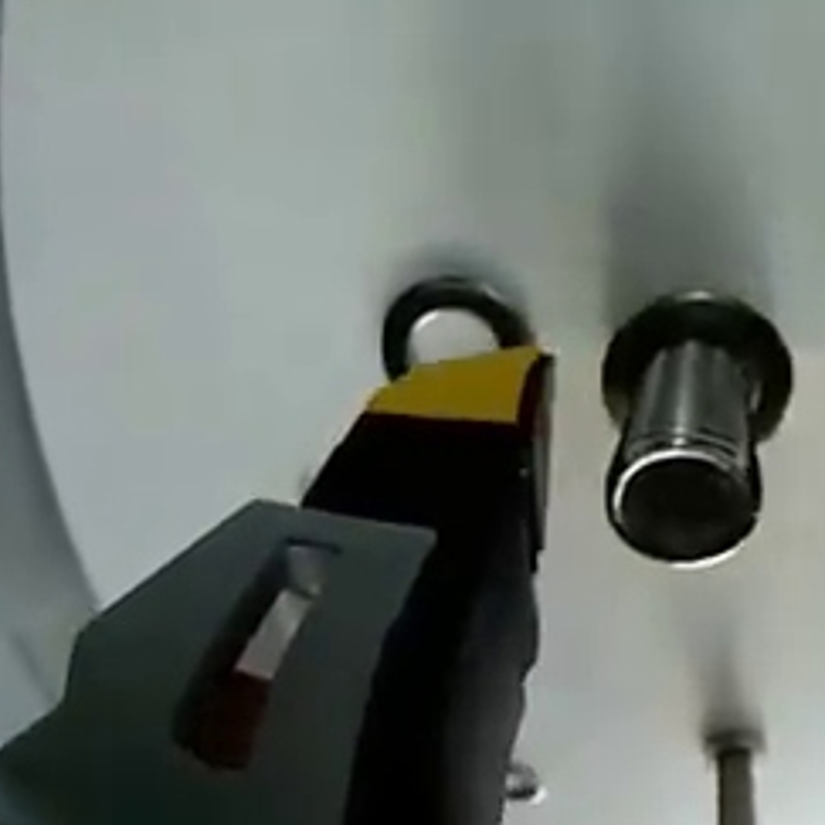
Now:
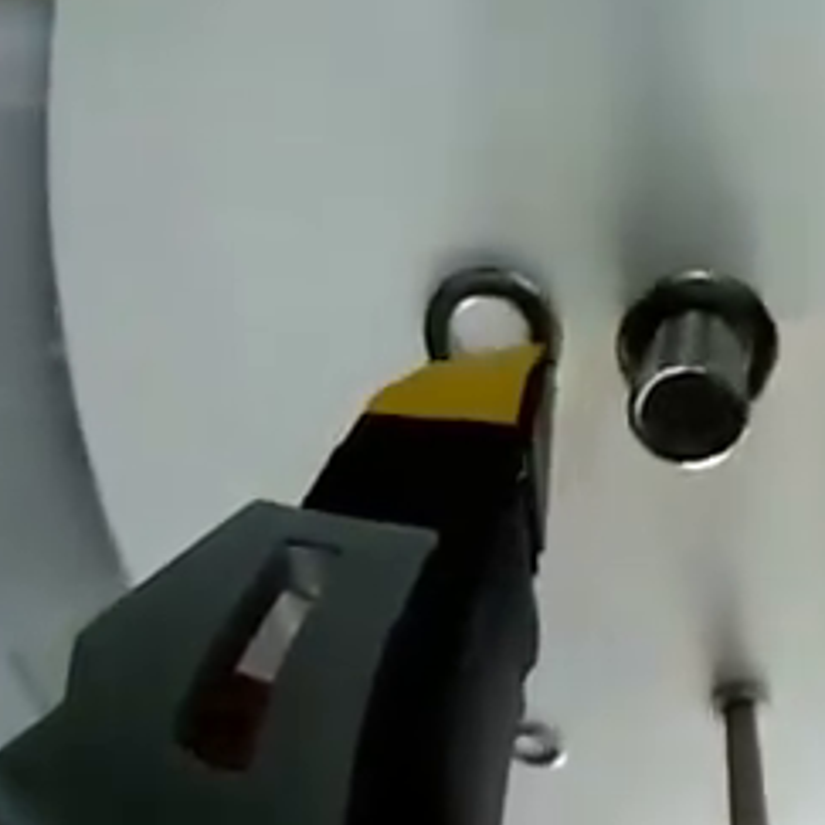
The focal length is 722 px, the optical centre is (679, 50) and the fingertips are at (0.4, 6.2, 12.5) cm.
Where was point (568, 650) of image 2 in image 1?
[559, 684]
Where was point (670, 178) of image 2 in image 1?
[667, 178]
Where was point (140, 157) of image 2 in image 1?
[91, 145]
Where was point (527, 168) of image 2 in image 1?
[501, 163]
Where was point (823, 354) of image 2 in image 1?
out of view
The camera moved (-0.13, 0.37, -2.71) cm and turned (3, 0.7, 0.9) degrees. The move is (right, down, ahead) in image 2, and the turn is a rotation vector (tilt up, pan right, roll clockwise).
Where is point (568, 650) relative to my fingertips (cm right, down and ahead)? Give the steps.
Match in image 1: (559, 684)
Lens distortion: too large to triangulate
Depth ≈ 14.6 cm
Right of the camera ≈ -3.1 cm
Down from the camera ≈ 16.5 cm
Offset = (right, down, depth) − fingertips = (-3.1, 16.5, 14.6) − (0.4, 6.2, 12.5) = (-3.5, 10.3, 2.1) cm
Between the fingers? no
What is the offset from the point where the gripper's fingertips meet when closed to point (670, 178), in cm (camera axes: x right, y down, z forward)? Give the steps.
Match in image 1: (667, 178)
Lens distortion: small
Without the rotation = (667, 178) rotated by (-3, -0.7, -0.9) degrees = (660, 218)
Disparity in y = 218 − 178 = 40 px
Pixels from centre = 218 − 50 = 168 px
Depth = (focal length × move down − pixels from centre × move ahead) / disparity = (722 × 0.37 − 168 × (-2.71)) / 40 = (267.14 − (-455.28)) / 40 = 722.42 / 40 = 18.1 cm
Right of the camera = (x − centre x) × depth / focal length = (670 − 679) × 18.1 / 722 = -0.2 cm
Down from the camera = (y − centre y) × depth / focal length = (178 − 50) × 18.1 / 722 = 3.2 cm
Offset = (right, down, depth) − fingertips = (-0.2, 3.2, 18.1) − (0.4, 6.2, 12.5) = (-0.6, -3.0, 5.6) cm
Between the fingers? no
